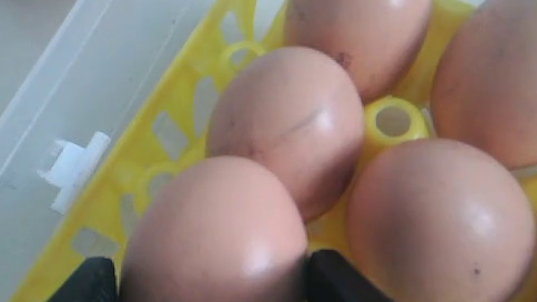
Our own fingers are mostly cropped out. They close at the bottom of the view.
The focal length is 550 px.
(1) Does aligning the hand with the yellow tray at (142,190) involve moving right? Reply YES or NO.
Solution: NO.
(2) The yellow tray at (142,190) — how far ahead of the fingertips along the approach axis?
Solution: 4.4 cm.
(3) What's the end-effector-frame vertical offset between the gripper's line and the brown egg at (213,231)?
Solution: Up 2.0 cm.
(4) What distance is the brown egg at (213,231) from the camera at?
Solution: 10.6 cm.
